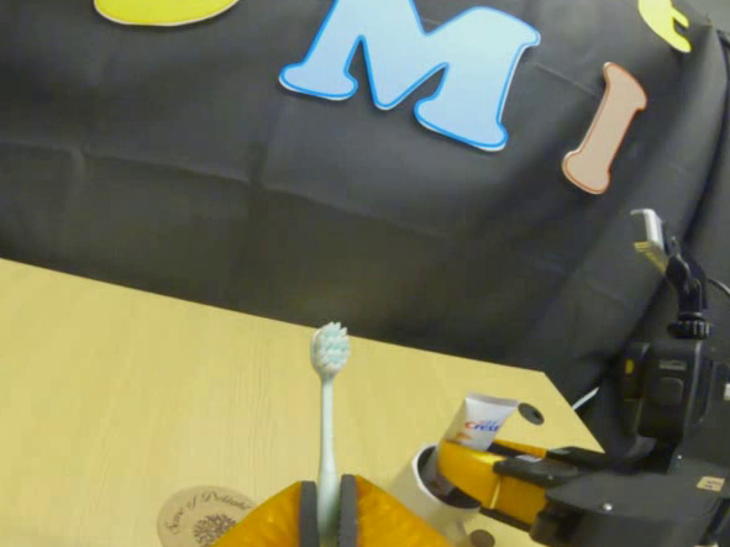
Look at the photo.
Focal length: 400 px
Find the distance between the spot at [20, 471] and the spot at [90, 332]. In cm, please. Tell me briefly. 25.3 cm or so.
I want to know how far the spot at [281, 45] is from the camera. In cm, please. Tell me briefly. It's about 55.5 cm away.
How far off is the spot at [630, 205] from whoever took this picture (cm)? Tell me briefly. 77.3 cm from the camera.
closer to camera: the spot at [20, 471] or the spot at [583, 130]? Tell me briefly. Going with the spot at [20, 471].
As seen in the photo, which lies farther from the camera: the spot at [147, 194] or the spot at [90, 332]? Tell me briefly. Looks like the spot at [147, 194].
